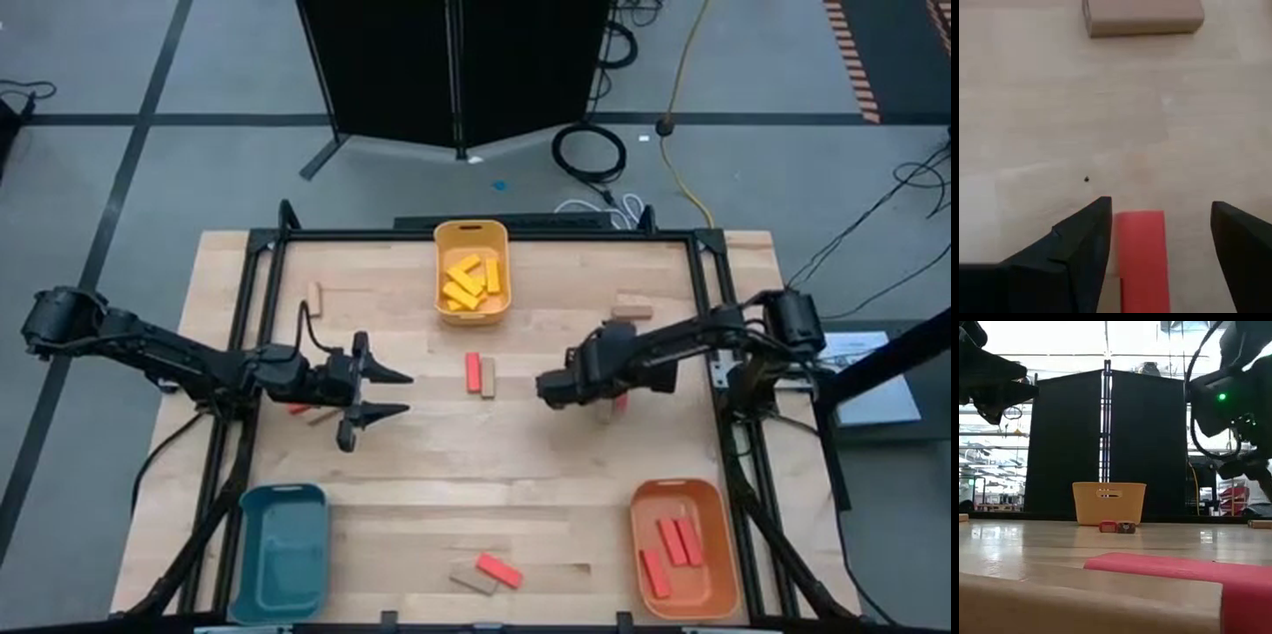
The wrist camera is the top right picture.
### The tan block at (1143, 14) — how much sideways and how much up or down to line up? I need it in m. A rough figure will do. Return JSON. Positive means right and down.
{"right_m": -0.01, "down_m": -0.08}

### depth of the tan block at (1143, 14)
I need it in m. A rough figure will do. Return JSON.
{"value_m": 0.18}

